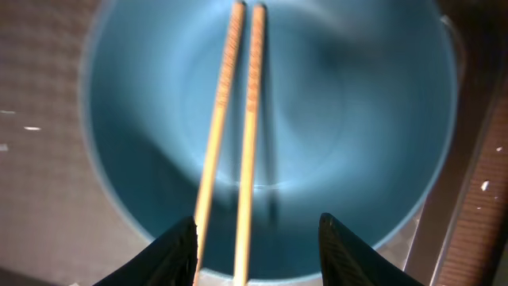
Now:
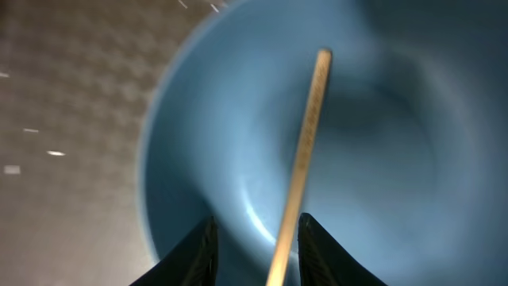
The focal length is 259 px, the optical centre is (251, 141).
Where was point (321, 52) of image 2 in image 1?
[233, 4]
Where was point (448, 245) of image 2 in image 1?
[357, 157]
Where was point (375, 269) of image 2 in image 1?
[303, 186]
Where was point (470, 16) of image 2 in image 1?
out of view
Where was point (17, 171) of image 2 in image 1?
[5, 148]
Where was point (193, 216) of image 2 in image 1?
[145, 160]
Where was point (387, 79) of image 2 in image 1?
[294, 18]
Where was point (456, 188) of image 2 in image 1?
[360, 108]
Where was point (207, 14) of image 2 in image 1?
out of view
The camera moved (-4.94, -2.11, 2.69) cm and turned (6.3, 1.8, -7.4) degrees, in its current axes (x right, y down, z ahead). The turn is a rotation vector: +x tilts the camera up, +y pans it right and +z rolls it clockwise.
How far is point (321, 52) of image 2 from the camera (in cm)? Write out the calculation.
Same point in image 1: (233, 4)
Lens distortion: small
Corrected for the turn = (233, 4) rotated by (-6.3, -1.8, 7.4) degrees = (241, 37)
Disparity in x = 241 - 321 = -80 px
Pixels from centre = 241 - 251 = -10 px
Depth = (focal length × move right - pixels from centre × move ahead) / disparity = (259 × (-4.94) - (-10) × 2.69) / (-80) = (-1279.46 - (-26.9)) / (-80) = -1252.56 / (-80) = 15.7 cm
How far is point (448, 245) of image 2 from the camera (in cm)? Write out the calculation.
Same point in image 1: (357, 157)
Lens distortion: small
Corrected for the turn = (357, 157) rotated by (-6.3, -1.8, 7.4) degrees = (344, 199)
Disparity in x = 344 - 448 = -104 px
Pixels from centre = 344 - 251 = 93 px
Depth = (focal length × move right - pixels from centre × move ahead) / disparity = (259 × (-4.94) - 93 × 2.69) / (-104) = (-1279.46 - 250.17) / (-104) = -1529.63 / (-104) = 14.7 cm
